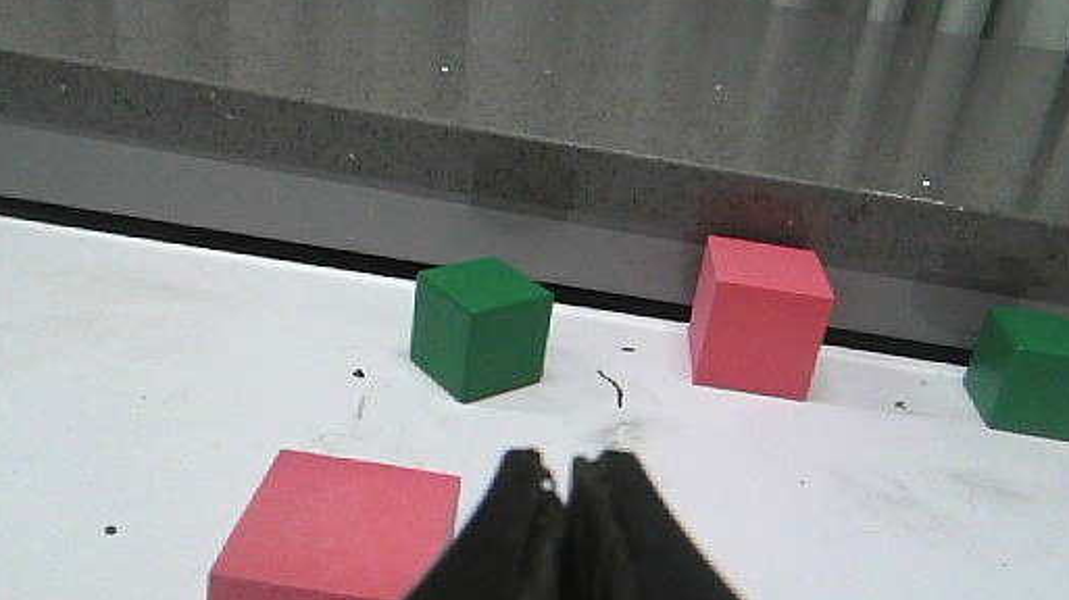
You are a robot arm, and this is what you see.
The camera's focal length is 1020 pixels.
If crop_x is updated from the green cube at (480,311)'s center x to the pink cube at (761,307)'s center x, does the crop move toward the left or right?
right
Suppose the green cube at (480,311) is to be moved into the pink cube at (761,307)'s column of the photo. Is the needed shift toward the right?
yes
